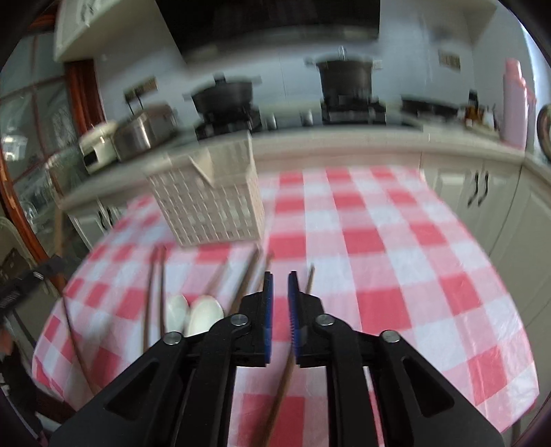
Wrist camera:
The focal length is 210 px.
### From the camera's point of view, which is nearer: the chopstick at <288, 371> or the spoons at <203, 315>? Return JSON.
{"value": "chopstick"}

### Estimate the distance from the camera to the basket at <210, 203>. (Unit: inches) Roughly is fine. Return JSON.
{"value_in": 11}

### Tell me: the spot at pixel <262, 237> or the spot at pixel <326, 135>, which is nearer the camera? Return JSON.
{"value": "spot at pixel <262, 237>"}

